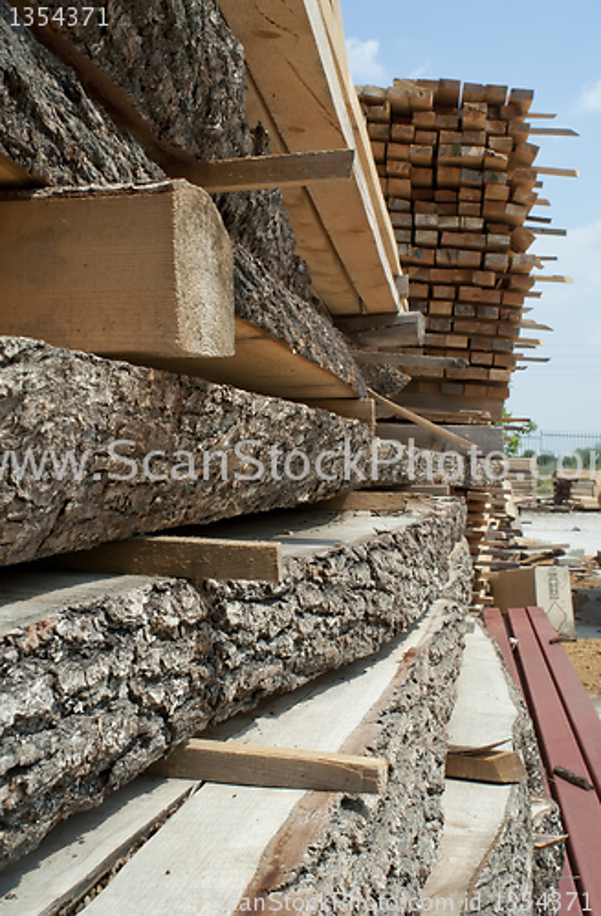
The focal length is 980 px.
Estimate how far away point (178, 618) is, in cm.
126.2
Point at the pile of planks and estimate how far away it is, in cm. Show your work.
Pixel: (462, 226)
Endpoints: (448, 83), (491, 416)
Size in pixels = √((491 − 448)² + (416 − 83)²) = 336 px
Real size ≈ 130.0 cm
Distance = focal length × real size ÷ size in pixels = 980 × 130.0 ÷ 336 = 379.2 cm
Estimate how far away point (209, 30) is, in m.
1.389
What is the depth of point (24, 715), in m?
1.096
